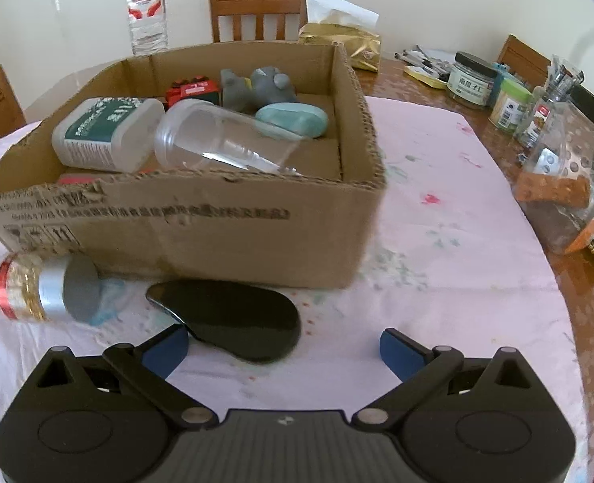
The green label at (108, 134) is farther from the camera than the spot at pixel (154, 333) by two centimetres.
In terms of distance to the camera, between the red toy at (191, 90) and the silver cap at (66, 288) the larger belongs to the red toy.
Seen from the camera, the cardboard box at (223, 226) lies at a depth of twelve centimetres.
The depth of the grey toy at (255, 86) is twenty-four centimetres.
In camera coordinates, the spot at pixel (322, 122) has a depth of twenty-two centimetres.
